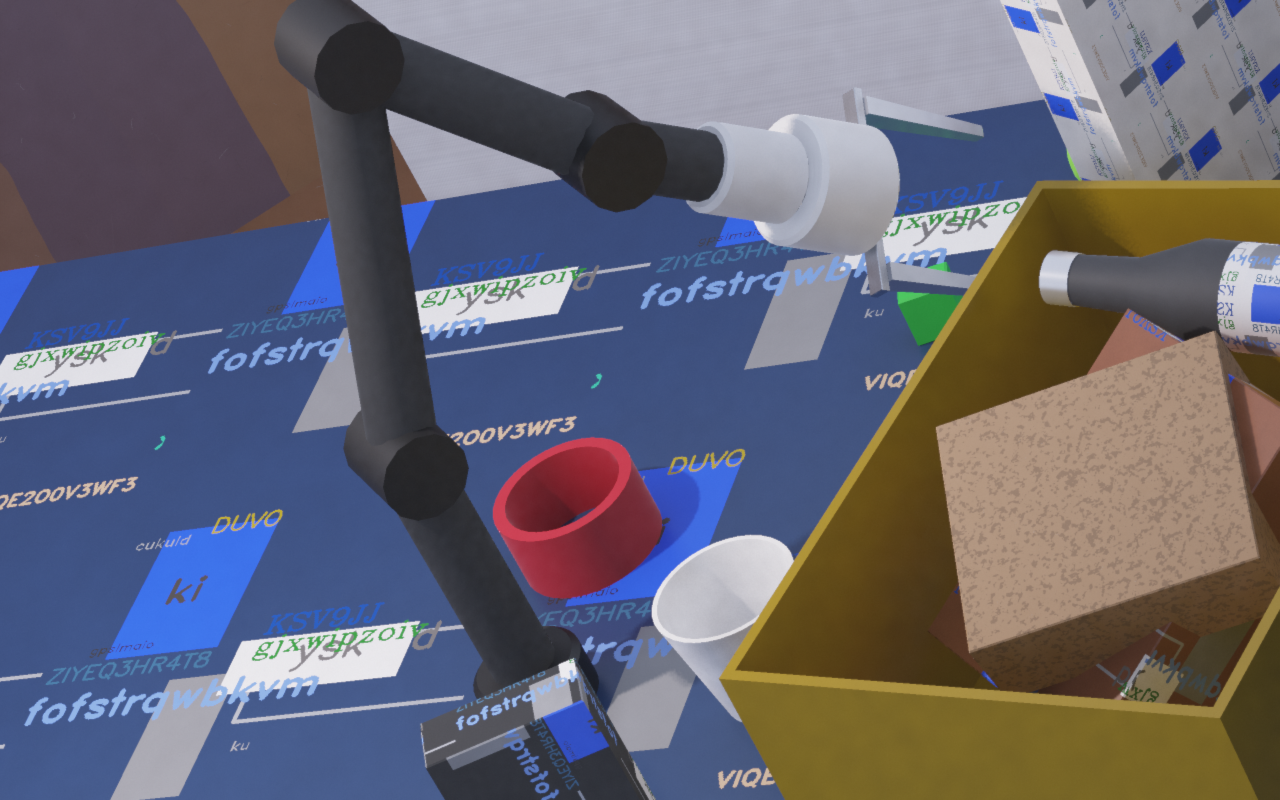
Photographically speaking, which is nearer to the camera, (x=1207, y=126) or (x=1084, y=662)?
(x=1084, y=662)

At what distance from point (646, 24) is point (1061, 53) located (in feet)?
4.678

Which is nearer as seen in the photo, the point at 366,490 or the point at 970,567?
the point at 970,567

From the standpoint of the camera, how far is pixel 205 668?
2920mm

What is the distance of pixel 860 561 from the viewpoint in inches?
98.56

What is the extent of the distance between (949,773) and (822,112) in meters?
1.695

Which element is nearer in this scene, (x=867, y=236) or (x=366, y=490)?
(x=867, y=236)

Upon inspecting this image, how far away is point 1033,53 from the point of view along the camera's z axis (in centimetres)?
262.3

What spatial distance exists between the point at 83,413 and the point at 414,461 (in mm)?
662

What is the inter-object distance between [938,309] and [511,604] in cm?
35.3

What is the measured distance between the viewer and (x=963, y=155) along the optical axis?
9.886 ft

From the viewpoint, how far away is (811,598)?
8.097ft

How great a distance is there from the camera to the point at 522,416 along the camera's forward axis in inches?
117.76

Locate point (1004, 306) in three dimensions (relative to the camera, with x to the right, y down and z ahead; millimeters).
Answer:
(205, -53, 2609)

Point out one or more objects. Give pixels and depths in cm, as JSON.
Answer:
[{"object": "bottle", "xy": [1180, 289], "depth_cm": 250.8}, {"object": "box", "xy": [1105, 515], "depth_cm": 239.9}]

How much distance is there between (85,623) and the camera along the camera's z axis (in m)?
3.015

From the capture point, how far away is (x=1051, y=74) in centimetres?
262.4

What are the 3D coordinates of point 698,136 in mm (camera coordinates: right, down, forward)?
(33, -149, 2618)
